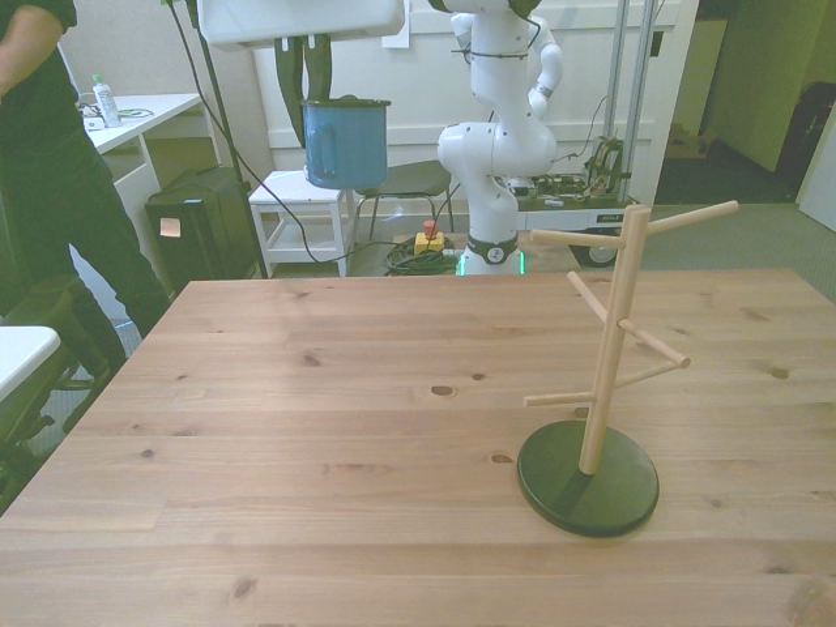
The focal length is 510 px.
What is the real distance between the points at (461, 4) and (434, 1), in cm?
5.3
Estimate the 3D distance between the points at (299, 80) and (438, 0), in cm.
51.5
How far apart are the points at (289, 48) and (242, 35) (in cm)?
4.8
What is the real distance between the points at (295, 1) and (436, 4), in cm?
51.3
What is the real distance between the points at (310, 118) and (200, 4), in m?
0.147
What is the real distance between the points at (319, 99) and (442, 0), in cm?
51.5
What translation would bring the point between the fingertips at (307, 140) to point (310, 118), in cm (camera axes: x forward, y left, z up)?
-1.7, -0.6, 1.6
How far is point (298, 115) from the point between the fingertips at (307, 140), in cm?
2.5
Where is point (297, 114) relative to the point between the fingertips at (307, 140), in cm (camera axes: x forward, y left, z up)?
-1.5, 0.7, 2.1
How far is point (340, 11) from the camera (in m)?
0.467
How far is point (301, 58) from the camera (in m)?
0.491
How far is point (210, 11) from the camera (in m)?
0.494
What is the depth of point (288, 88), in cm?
50.0
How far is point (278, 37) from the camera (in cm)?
49.2
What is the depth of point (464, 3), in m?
0.867
